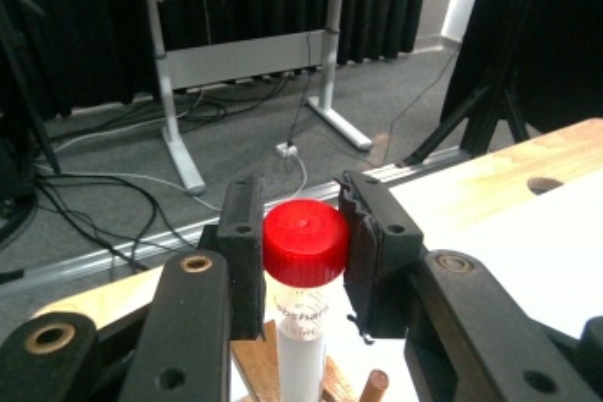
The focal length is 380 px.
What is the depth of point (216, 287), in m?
0.064
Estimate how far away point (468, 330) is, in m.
0.054
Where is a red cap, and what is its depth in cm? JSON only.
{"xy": [305, 230], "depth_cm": 9.1}
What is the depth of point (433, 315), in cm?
6.4
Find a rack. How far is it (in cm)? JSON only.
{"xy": [207, 64], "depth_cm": 156.2}
